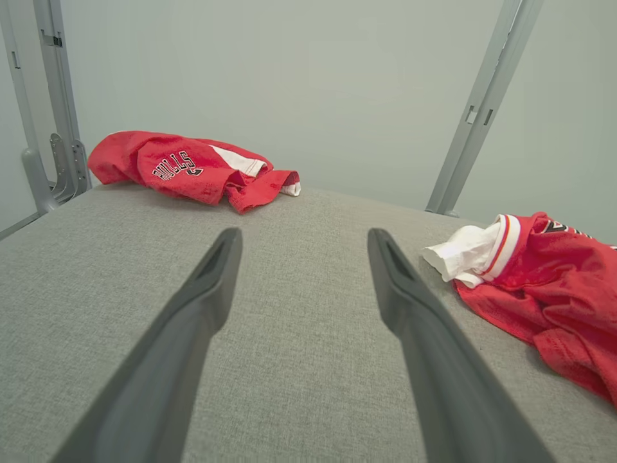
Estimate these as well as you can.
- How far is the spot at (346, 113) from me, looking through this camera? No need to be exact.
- Maybe 65 cm.
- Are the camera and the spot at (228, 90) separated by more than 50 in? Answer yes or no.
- No.
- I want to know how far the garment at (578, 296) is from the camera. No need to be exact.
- Roughly 26 cm.
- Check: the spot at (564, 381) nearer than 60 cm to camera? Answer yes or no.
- Yes.
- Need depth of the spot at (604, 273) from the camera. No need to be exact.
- Close to 26 cm.
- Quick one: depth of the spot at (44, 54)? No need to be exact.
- Roughly 63 cm from the viewpoint.
